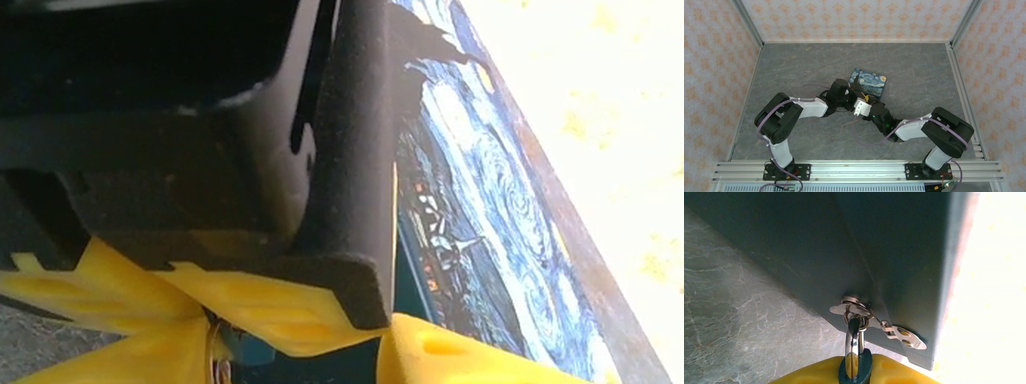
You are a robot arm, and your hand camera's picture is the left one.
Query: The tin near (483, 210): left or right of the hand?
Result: right
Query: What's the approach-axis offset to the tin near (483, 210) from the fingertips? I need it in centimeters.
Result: 8.3
